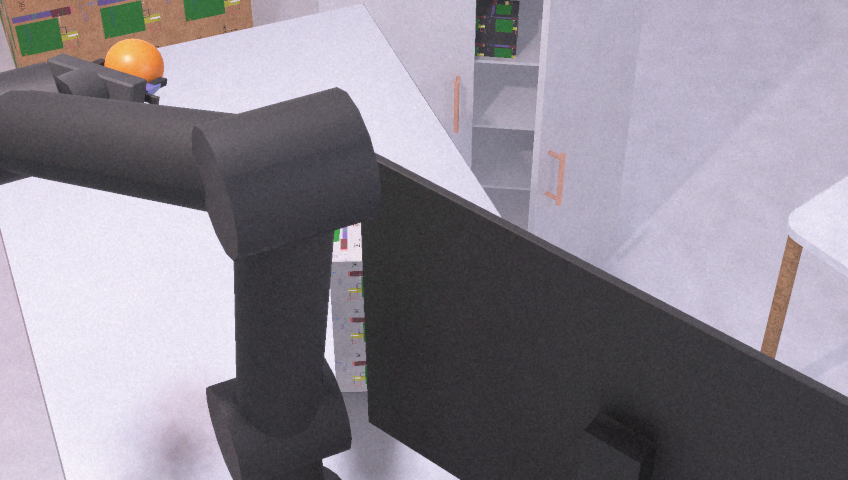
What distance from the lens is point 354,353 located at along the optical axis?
1.520 meters

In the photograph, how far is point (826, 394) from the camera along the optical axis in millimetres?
1003

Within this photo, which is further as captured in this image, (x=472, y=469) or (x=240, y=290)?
(x=472, y=469)

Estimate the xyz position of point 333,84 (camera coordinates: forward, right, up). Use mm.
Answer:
(1974, -125, 215)

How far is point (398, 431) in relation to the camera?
1412 mm

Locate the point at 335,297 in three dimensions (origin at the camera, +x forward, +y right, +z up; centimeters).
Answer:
(146.2, -9.1, -5.9)

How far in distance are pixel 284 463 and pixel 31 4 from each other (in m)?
2.004

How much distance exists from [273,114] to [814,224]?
1.561m

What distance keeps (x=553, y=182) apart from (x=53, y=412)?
1.264 m

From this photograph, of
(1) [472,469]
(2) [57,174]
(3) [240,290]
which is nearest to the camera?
(3) [240,290]

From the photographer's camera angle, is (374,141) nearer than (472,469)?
No

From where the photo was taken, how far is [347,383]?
155.3cm

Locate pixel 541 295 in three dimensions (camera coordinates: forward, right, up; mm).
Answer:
(1147, 95, -45)

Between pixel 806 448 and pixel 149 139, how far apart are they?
53.8cm

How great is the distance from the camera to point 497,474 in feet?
4.389

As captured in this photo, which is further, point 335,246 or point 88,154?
point 335,246

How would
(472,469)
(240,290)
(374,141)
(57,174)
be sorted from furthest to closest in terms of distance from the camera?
(374,141) → (472,469) → (57,174) → (240,290)

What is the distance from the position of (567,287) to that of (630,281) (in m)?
1.813

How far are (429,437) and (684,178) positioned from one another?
1.882 m

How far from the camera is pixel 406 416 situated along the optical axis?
1.386m

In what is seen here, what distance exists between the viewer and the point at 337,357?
4.999 feet

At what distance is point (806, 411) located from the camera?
3.361ft

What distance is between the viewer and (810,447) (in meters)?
1.043
